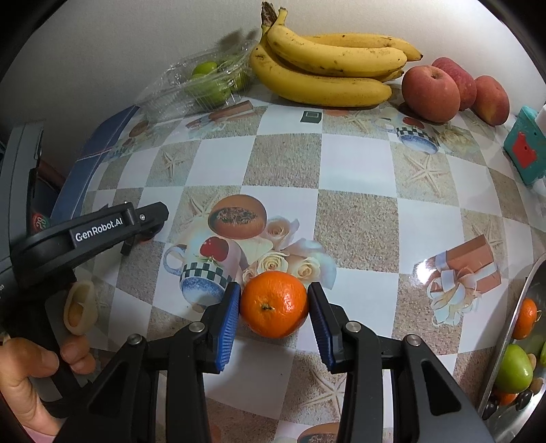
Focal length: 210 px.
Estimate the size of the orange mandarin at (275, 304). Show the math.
Real size ≈ 3.7 cm
Opposite edges: (240, 304), (307, 304)
Size in pixels = 307 - 240 = 67 px
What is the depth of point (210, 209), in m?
0.182
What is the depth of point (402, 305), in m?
0.120
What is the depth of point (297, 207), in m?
0.163
